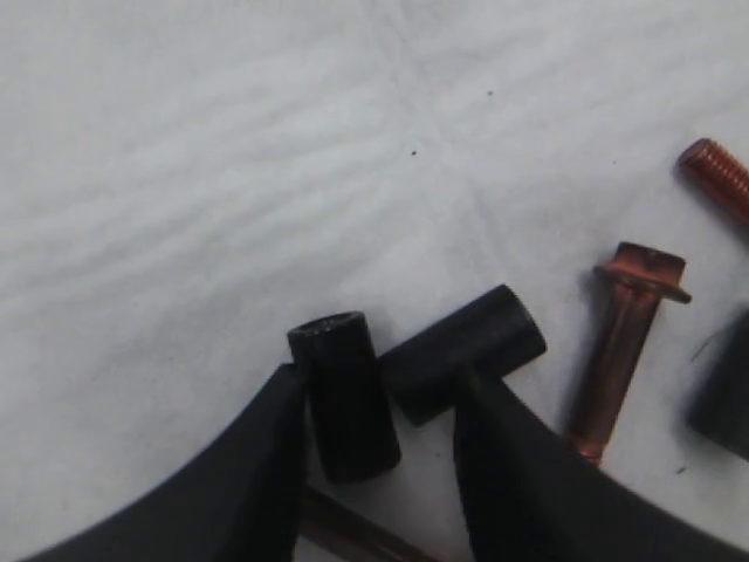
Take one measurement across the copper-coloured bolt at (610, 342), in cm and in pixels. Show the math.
Physical size ≈ 4.8 cm
Endpoints: (565, 425), (661, 251)
Size in pixels = √((661 - 565)² + (425 - 251)²) = 199 px
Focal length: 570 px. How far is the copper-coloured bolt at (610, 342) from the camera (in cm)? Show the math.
Distance = focal length × physical size / size in pixels = 570 × 4.8 / 199 = 13.7 cm
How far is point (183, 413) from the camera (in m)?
0.14
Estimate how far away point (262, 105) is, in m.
0.14
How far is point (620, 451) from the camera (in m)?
0.14
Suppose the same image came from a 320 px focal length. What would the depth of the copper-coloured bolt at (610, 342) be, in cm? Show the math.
Distance = focal length × physical size / size in pixels = 320 × 4.8 / 199 = 7.7 cm
